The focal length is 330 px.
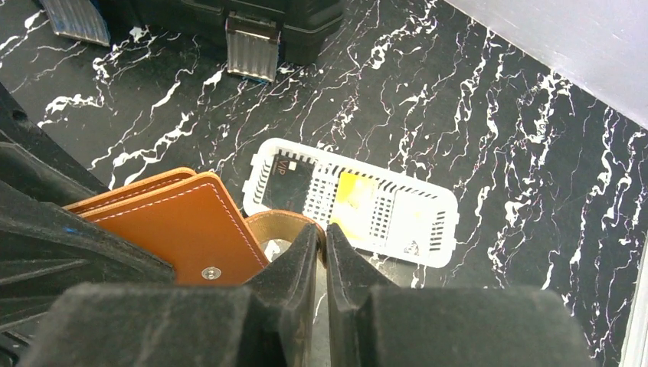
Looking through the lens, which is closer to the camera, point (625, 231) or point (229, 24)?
point (229, 24)

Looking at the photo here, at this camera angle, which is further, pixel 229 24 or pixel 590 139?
pixel 590 139

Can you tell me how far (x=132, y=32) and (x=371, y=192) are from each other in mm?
399

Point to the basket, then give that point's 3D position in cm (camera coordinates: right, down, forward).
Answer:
(447, 230), at (16.5, 6.2, 44.2)

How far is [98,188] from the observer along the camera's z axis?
0.133 meters

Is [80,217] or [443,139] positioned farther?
[443,139]

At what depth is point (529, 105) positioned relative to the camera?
0.565 metres

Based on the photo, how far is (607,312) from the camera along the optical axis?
1.634 feet

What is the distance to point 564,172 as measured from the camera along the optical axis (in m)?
0.545

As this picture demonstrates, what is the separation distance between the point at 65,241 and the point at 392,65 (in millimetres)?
507

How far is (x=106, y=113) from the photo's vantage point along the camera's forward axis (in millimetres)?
426

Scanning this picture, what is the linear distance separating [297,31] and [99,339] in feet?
1.325

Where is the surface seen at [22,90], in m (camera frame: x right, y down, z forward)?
(-0.377, -0.117, 0.413)

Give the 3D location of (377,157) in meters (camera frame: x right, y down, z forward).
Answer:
(0.078, -0.038, 0.486)

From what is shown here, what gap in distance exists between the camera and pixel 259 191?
42.8 centimetres

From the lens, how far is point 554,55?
57.6 centimetres

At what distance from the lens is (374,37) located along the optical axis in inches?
21.11

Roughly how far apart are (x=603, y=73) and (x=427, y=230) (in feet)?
1.417
